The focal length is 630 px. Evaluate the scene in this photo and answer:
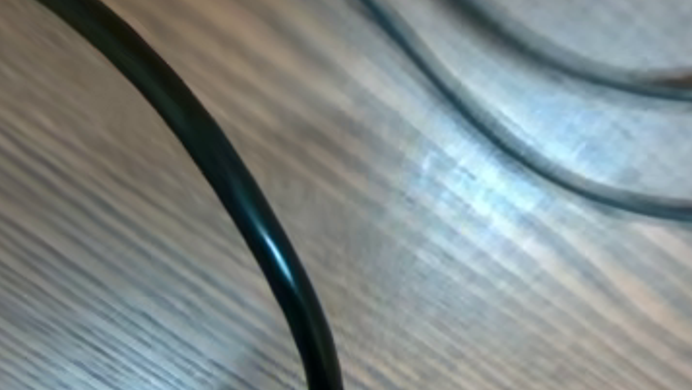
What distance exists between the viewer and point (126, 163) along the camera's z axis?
13.8cm

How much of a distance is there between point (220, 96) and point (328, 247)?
0.136 feet

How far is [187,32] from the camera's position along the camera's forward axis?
0.438 ft

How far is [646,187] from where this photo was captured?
14.8 centimetres

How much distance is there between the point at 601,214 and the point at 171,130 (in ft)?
0.33

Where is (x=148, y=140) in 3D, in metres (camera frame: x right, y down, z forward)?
(-0.043, -0.012, 0.137)

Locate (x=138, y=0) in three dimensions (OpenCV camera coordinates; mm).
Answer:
(-43, -40, 132)

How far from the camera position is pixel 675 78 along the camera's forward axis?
0.14 metres

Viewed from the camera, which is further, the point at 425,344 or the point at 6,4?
the point at 425,344

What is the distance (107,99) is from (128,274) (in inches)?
1.55

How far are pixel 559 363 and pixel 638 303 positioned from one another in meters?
0.02

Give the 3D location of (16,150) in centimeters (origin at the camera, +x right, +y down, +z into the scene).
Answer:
(-7.2, -1.0, 13.6)

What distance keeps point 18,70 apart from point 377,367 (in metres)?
0.10

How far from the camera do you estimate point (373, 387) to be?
0.15 metres

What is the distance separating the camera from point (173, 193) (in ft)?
0.46

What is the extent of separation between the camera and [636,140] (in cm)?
14.5

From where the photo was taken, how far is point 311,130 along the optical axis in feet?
0.46

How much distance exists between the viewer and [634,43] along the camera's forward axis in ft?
0.46

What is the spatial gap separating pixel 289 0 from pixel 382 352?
0.08 metres
